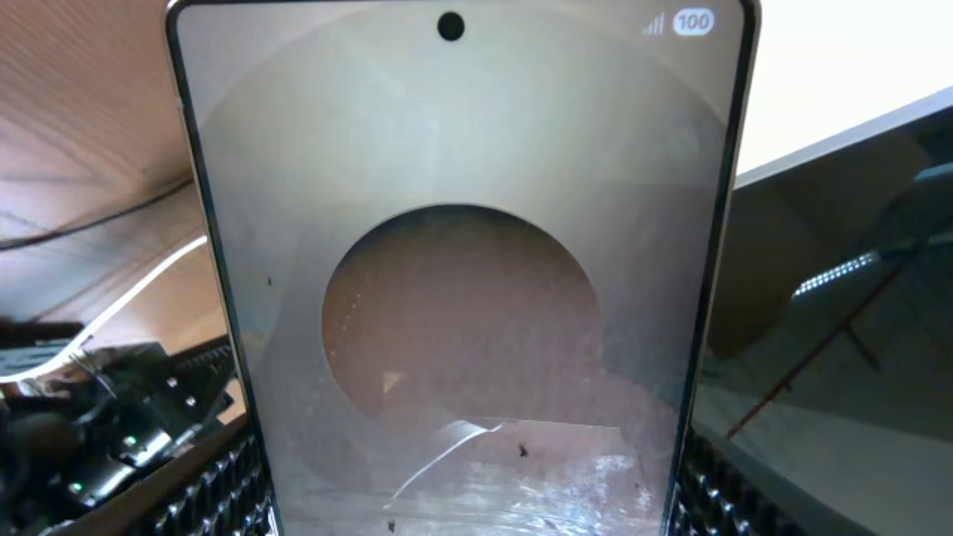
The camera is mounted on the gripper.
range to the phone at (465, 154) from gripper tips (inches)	2.2
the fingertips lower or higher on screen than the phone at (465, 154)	lower
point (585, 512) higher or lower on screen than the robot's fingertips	lower
